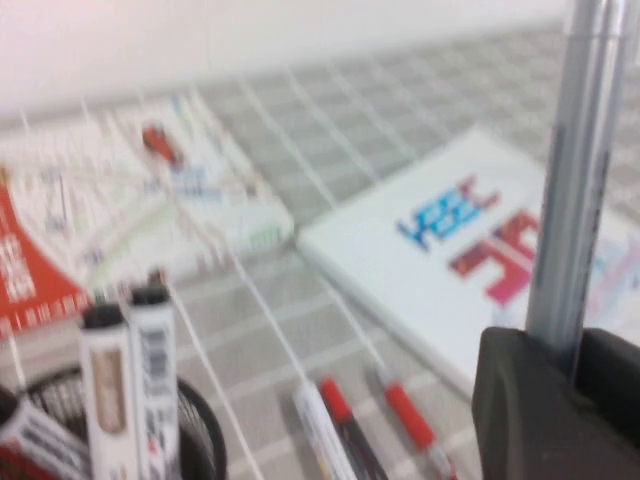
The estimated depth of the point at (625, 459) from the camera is 7 centimeters.
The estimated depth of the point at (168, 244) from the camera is 42 centimeters.
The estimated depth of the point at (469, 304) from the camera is 43 centimeters.
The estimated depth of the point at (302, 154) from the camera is 54 centimeters.
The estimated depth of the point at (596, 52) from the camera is 10 centimeters.
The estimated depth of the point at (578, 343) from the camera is 11 centimeters.
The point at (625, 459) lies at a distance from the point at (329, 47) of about 58 centimeters.
